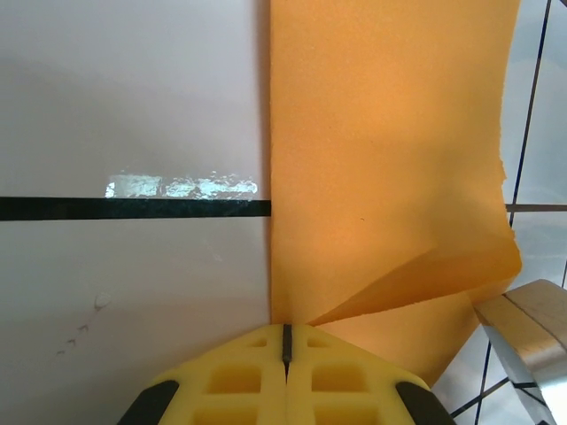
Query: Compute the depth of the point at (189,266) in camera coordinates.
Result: 3.0 in.
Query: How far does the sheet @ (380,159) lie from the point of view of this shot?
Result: 4.0 in.
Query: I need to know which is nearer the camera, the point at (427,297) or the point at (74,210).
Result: The point at (74,210).
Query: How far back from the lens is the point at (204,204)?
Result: 3.0 in.
